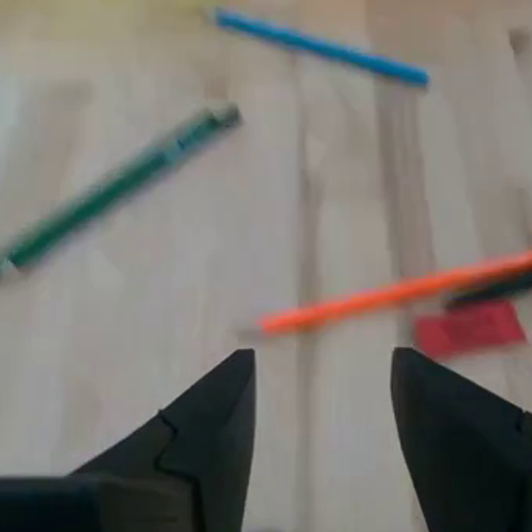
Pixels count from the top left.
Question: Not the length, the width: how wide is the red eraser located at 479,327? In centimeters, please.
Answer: 2.0 centimeters.

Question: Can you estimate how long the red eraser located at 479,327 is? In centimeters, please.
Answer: 5.0 centimeters.

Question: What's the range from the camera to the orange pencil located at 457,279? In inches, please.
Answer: 9.9 inches.

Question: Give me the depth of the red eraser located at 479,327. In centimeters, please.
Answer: 23.6 centimeters.

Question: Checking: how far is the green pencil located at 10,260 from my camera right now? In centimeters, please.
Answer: 27.1 centimeters.

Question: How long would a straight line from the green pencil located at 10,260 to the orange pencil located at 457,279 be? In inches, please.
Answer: 9.2 inches.

